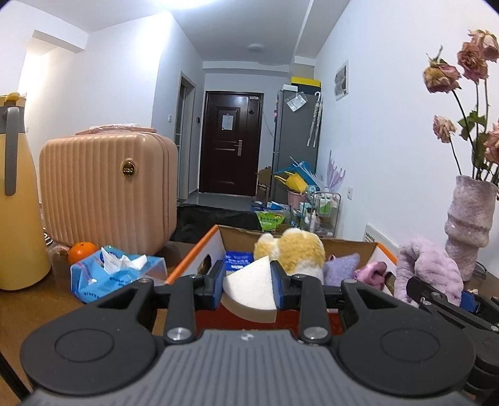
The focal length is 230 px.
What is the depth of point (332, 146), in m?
2.254
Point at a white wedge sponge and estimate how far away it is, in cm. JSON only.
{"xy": [249, 290], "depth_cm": 12.7}
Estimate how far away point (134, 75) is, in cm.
222.0
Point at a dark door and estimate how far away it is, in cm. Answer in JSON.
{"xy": [231, 144], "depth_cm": 454.1}
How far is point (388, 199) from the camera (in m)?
1.136
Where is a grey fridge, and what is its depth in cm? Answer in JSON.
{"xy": [293, 141], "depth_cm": 282.1}
